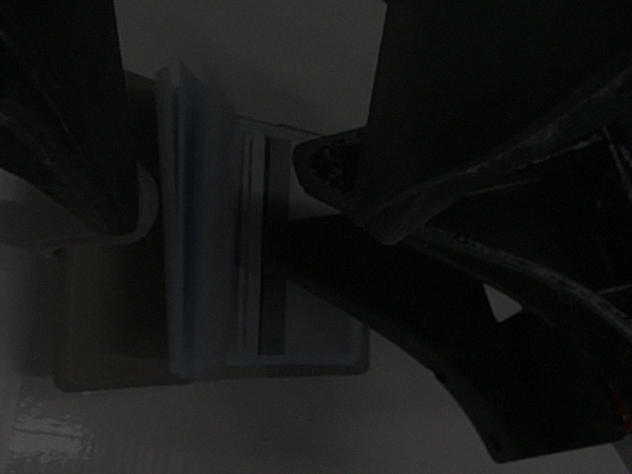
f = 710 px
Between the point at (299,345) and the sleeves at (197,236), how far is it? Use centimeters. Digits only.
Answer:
9.3
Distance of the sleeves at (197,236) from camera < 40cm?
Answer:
Yes.
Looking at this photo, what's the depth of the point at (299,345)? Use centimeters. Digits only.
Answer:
28.8
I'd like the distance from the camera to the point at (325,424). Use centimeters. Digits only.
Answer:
31.1
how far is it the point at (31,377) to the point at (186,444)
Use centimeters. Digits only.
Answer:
6.8
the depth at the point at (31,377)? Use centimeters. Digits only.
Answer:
21.9
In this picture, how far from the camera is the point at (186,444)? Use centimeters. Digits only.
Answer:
26.0
